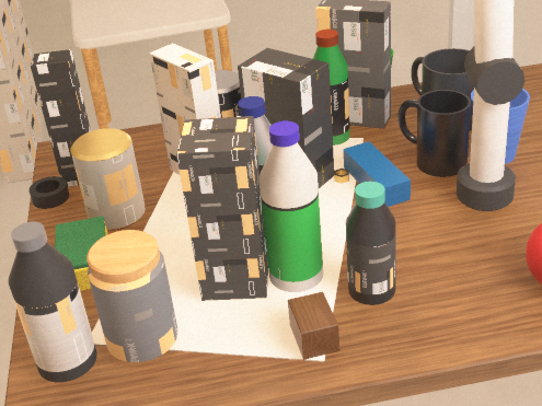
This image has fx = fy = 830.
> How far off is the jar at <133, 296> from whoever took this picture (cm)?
79.1 cm.
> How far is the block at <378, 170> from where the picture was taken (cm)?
105.0 cm.
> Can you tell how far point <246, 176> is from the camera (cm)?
82.1 cm.
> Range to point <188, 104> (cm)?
103.1 cm.
